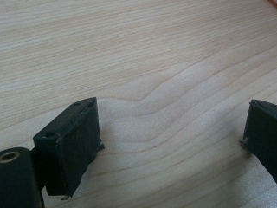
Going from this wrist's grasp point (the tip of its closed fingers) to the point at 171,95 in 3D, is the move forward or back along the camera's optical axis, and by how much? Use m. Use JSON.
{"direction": "forward", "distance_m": 0.035}

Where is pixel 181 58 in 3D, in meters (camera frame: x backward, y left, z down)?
(-0.162, -0.038, -0.040)

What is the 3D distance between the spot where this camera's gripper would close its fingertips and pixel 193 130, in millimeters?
34

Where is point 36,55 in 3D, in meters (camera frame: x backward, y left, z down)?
(-0.166, 0.085, -0.041)

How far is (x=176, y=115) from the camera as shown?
0.141m

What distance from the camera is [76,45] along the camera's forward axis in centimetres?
16.9

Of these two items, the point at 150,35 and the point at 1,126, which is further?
the point at 150,35

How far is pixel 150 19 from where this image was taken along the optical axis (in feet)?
0.592

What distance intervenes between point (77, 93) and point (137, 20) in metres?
0.090

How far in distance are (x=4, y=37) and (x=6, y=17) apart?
0.080ft

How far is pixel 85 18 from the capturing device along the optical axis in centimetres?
18.2

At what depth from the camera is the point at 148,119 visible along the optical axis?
140 millimetres

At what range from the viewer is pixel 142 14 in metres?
0.183

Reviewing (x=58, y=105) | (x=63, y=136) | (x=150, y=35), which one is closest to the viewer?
(x=63, y=136)

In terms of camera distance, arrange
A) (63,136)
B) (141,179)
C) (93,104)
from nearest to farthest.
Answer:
1. (63,136)
2. (93,104)
3. (141,179)

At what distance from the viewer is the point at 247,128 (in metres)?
0.099

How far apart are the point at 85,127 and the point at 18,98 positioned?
93mm

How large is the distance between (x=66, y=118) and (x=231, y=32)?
16.9 centimetres

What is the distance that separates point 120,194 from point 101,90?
3.01 inches

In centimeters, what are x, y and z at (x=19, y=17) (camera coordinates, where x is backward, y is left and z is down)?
(-18.4, 11.0, -8.1)

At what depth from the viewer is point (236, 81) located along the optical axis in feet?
0.499

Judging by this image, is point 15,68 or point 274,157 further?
point 15,68

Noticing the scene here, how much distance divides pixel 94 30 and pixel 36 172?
142 millimetres

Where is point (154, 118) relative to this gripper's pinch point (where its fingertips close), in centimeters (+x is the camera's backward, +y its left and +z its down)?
(-2.8, 0.7, 0.3)

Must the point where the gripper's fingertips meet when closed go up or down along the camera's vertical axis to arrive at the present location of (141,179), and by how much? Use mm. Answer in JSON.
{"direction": "down", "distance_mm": 42}

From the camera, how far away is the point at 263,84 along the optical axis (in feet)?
0.494
